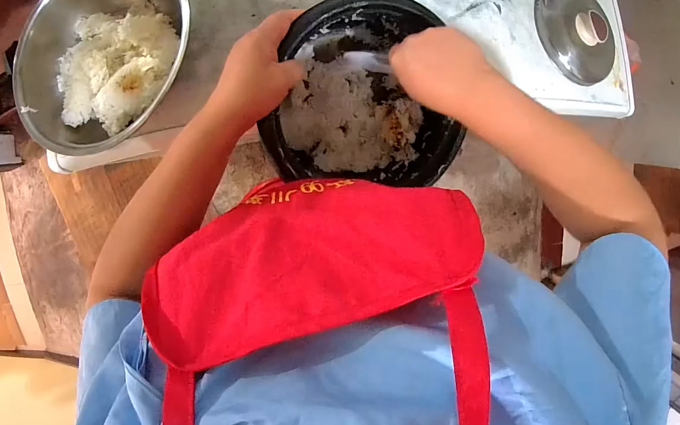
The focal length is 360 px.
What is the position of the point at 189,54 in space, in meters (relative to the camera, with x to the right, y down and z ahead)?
(-0.204, -0.217, 0.424)

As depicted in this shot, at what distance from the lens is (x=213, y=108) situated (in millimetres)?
279

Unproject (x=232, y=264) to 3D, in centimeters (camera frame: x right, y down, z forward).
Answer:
(-7.0, 3.3, 22.5)

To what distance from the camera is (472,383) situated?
14.7 cm

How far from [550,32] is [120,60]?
2.142 ft

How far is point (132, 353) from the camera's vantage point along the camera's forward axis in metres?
0.185

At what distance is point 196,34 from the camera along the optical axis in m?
0.423

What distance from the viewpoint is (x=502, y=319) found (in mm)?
187

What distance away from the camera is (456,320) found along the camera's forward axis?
0.167 meters

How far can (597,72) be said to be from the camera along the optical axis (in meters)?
0.492

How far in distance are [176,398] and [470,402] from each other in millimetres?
149

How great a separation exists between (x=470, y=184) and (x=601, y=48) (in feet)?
3.038

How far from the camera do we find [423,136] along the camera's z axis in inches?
17.66

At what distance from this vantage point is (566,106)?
514 mm

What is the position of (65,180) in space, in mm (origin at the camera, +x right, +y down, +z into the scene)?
(-1123, -148, 1144)

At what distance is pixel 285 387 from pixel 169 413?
6.5 cm

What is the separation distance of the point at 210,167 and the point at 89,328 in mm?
177
